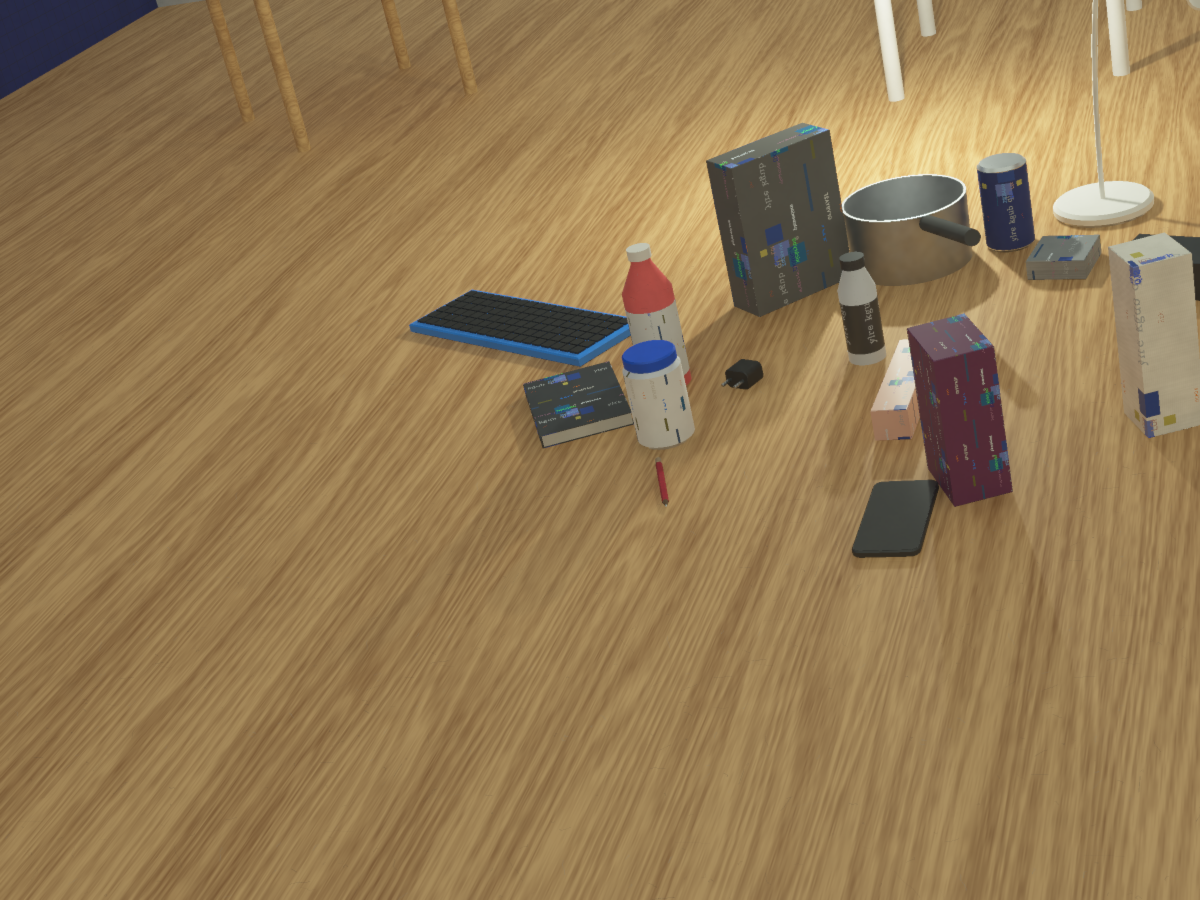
Q1. How much farther from the camera is the keyboard @ (525, 327) than the box @ (896, 399)?
(A) 0.27 m (B) 0.08 m (C) 0.50 m (D) 0.15 m
A1. C

Q2. Say which is more distant from the camera: the spot at (1069, 151) or the pencil @ (661, 481).
(A) the pencil @ (661, 481) (B) the spot at (1069, 151)
A2. B

Q3. In this picture, how far from the camera is the charger @ (743, 374)?
(A) 2.33 m (B) 1.10 m
A3. A

Q4. Give me the range from the camera to the spot at (820, 515).
(A) 7.55 m (B) 4.87 m (C) 3.14 m (D) 2.02 m
A4. D

Q5. farther from camera: the spot at (547, 381) or the spot at (935, 417)?
(A) the spot at (547, 381) (B) the spot at (935, 417)
A5. A

